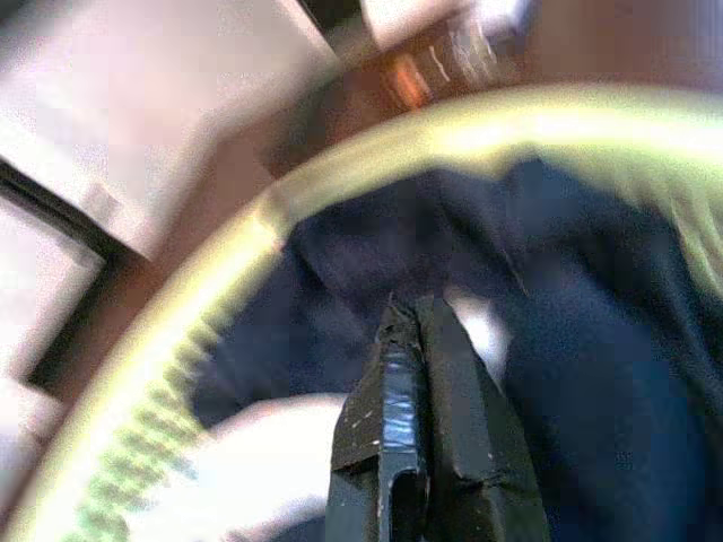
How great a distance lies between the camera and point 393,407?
2.44 inches

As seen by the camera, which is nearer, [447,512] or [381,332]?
[447,512]

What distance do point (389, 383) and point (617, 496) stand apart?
0.050 metres

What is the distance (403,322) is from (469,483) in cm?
3.4

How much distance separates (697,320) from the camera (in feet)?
0.360

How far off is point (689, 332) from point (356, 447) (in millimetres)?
93

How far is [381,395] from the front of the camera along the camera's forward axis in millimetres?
64

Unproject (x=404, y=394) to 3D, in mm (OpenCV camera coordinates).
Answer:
(6, 18, 64)

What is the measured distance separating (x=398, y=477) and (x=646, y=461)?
53 millimetres

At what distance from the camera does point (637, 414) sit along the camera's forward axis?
84 mm

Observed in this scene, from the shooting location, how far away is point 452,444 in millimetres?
57

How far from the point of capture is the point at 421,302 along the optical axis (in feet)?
0.292

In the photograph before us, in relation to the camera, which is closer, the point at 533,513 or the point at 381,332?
the point at 533,513

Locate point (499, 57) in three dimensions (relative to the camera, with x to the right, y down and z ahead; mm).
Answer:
(103, -160, 345)

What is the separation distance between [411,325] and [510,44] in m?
0.334

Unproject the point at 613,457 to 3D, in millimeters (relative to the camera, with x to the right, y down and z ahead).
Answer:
(46, 35, 83)

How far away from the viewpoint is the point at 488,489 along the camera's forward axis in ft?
0.171

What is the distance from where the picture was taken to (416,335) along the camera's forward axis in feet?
0.259

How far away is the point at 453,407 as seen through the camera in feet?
0.203
